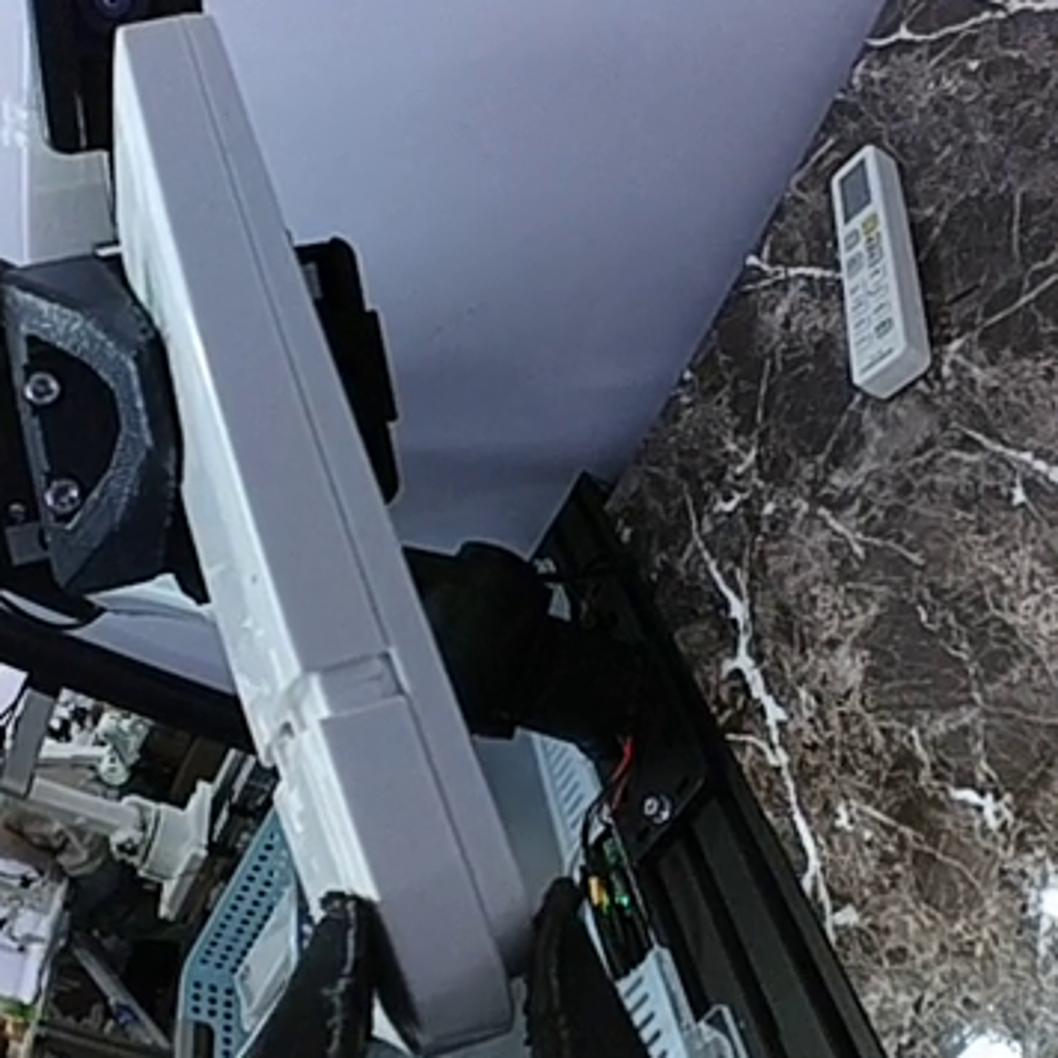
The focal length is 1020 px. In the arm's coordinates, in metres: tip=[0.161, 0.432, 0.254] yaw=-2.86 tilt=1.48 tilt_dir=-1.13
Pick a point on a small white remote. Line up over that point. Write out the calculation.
Small white remote: at (887, 340)
Going straight down, the gripper lands at: (450, 954)
Offset right in the image ≈ -0.009 m, ignoring height (the point only appears right of the landing spot because of the viewpoint)
Offset up in the image ≈ 0.328 m
Image right, in the arm's axes = (cos(yaw), sin(yaw)) = (cos(-2.86), sin(-2.86)) = (-0.961, -0.278)
Image up, in the arm's axes = (-sin(yaw), cos(yaw)) = (0.278, -0.961)
Move = offset right × image right + offset up × image up = -0.009 × (-0.961, -0.278) + 0.328 × (0.278, -0.961) = (0.100, -0.313) m
Goal = tip + move = (0.161, 0.432) + (0.100, -0.313) = (0.261, 0.119) m
Distance to move = √(0.100² + (-0.313)²) = 0.329 m
Lined up before moving (within 0.02 m)? 0.329 ≥ 0.02, so no
